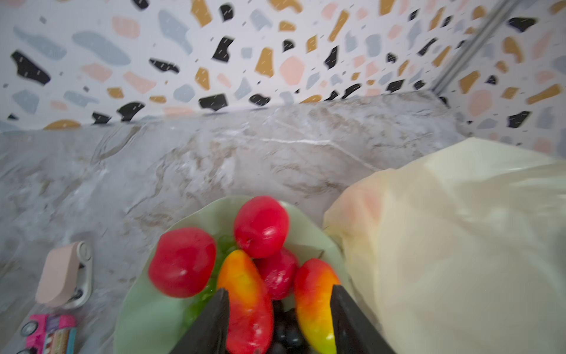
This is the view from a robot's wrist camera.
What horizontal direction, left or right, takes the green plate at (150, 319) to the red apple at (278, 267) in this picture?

right

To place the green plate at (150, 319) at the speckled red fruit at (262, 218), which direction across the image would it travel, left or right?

right

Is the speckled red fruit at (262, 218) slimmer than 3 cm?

nope

